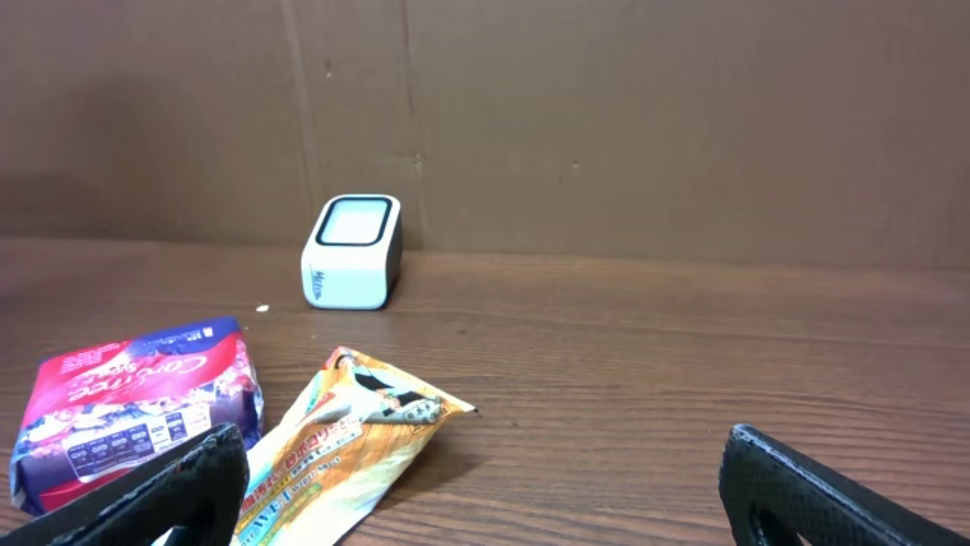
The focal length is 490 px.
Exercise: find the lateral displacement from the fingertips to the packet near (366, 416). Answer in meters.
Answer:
left by 0.070
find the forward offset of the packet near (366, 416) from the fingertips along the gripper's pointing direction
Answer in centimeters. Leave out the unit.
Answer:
16.1
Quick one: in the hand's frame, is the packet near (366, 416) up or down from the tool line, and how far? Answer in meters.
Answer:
down by 0.131
